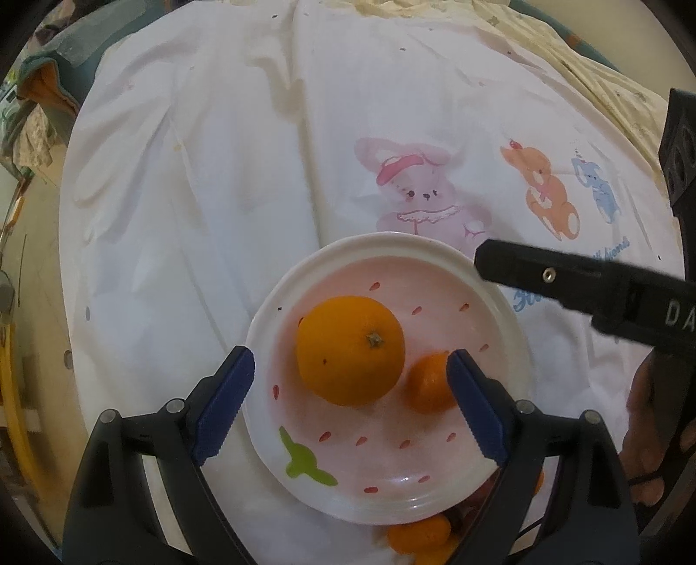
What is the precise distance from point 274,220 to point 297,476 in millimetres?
173

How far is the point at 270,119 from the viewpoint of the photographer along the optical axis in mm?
216

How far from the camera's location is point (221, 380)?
83 millimetres

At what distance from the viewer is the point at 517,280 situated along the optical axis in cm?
9.5

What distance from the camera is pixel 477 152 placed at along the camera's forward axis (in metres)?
0.240

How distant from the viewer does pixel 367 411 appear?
0.539 feet

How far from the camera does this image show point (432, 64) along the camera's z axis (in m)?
0.293

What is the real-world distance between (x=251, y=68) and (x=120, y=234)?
25.4 centimetres

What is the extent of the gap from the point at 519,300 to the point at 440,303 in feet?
0.251

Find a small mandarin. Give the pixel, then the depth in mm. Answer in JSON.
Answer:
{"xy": [428, 383], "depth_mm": 159}

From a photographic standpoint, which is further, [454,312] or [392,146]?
[392,146]

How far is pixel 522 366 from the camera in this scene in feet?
0.537

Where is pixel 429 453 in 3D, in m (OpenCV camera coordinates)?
(0.057, 0.124, 0.155)

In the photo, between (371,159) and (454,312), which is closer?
(454,312)

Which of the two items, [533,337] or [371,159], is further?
[371,159]

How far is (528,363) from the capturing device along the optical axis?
0.162 metres

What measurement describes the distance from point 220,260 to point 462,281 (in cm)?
17.5

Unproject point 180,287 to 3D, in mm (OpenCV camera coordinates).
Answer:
(-115, 5, 157)

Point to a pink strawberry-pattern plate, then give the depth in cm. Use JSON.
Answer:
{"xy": [435, 491], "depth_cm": 13.2}
